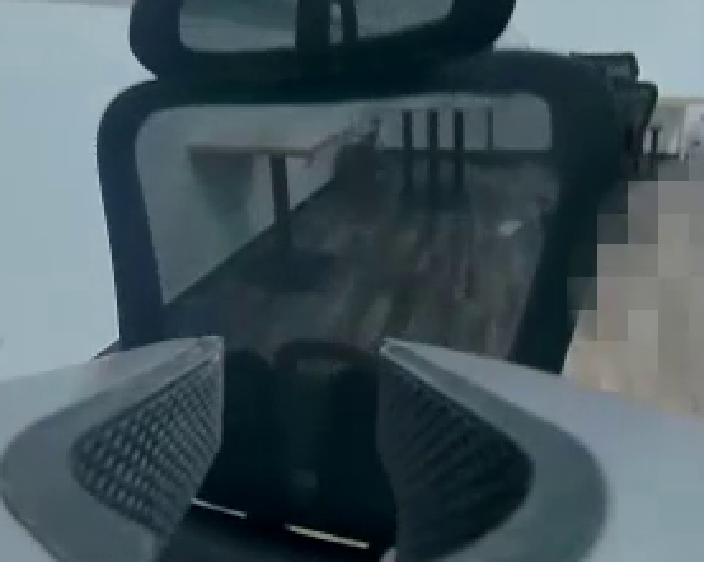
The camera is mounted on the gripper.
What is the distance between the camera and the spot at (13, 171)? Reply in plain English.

0.815 m, roughly.

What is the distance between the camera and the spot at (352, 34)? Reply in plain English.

0.283 m, roughly.

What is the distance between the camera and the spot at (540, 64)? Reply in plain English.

0.262 m, roughly.

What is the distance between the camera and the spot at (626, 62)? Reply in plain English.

1.326 m, roughly.

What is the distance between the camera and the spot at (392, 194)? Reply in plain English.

0.333 m, roughly.

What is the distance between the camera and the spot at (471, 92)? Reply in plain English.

0.285 m, roughly.

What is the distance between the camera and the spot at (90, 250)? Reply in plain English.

Approximately 1.143 m.

